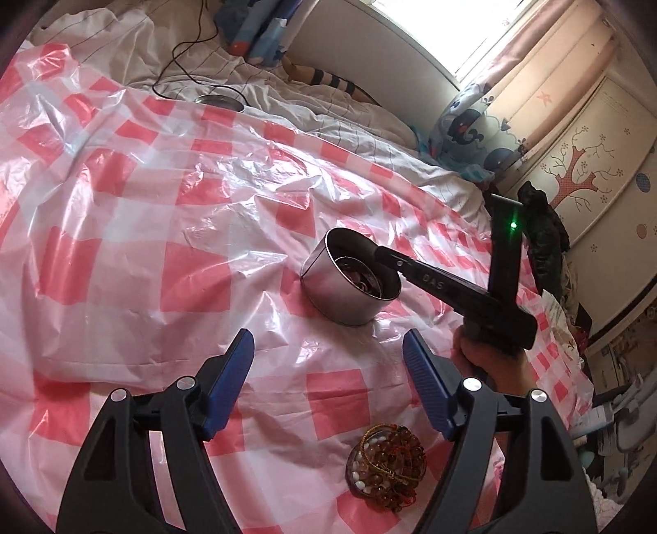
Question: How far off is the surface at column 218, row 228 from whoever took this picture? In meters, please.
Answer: That's 0.206 meters.

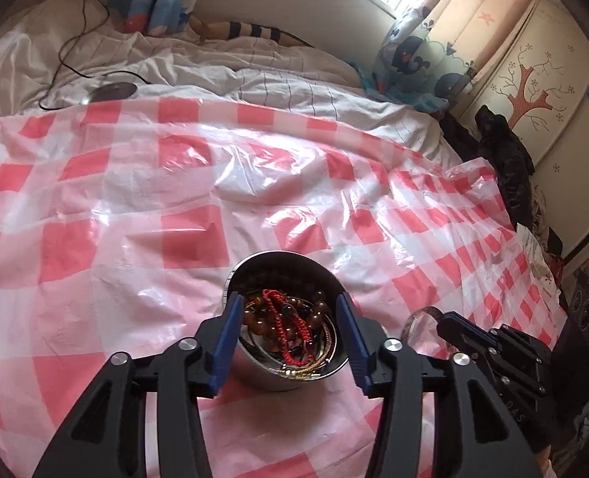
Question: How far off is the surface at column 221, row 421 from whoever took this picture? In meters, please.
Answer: That's 0.116 meters.

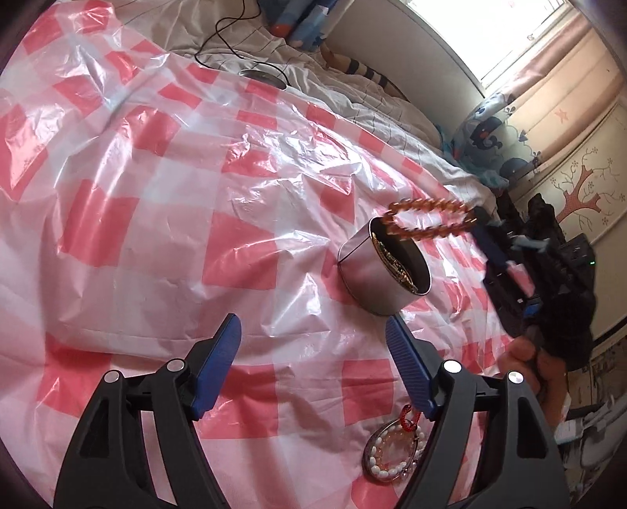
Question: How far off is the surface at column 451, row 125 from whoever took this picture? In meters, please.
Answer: That's 0.891 meters.

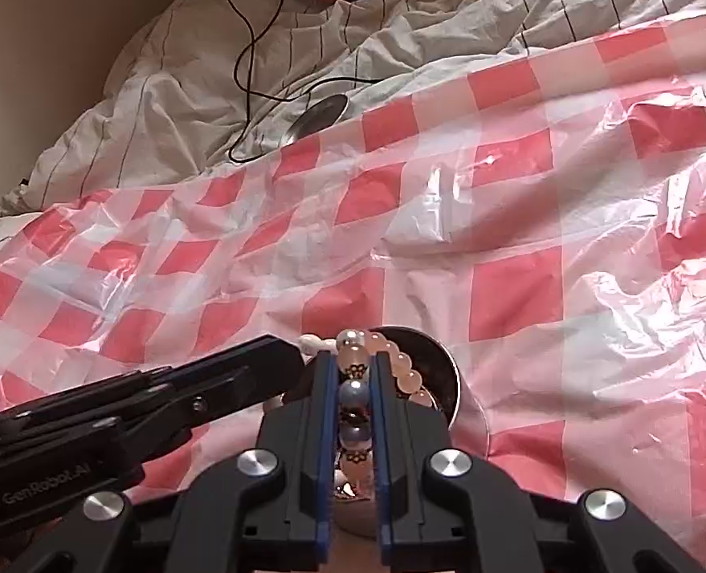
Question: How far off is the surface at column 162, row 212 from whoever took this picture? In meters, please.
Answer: That's 0.560 meters.

